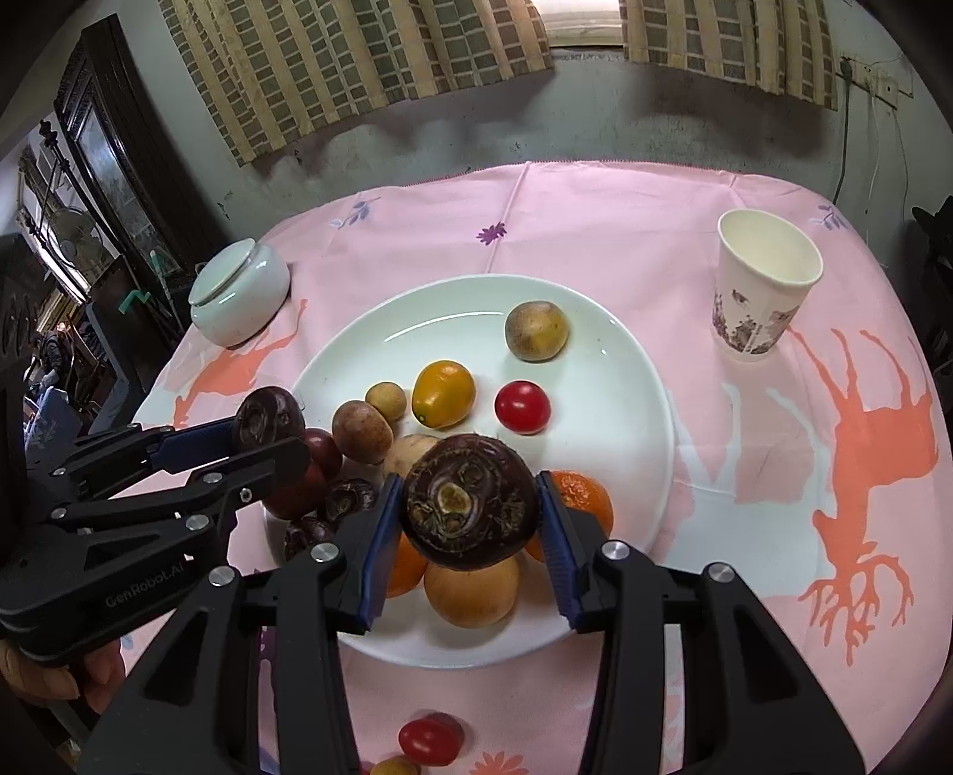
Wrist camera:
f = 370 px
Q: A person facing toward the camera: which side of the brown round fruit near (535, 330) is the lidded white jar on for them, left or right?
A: Right
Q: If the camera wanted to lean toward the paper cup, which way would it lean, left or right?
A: Right
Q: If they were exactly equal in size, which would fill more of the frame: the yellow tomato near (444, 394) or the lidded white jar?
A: The yellow tomato
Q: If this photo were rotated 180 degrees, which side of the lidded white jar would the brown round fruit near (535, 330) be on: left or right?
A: Left
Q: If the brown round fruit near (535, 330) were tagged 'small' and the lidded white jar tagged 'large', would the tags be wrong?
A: No
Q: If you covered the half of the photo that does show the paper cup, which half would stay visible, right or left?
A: Left
